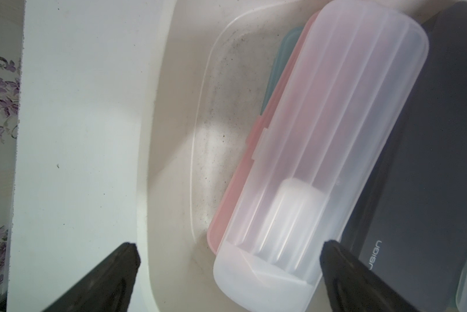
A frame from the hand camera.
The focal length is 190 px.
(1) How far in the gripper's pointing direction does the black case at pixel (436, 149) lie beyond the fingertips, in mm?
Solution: 56
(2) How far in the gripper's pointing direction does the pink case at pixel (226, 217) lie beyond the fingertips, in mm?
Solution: 48
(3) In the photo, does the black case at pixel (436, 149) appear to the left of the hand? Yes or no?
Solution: No
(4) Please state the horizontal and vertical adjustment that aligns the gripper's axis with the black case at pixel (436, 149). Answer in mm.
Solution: right 144, up 21
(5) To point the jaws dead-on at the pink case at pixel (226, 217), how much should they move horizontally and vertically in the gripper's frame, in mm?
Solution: left 4, down 31
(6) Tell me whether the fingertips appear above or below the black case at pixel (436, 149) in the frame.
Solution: Below
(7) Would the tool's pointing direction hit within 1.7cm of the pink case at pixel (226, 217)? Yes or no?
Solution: No
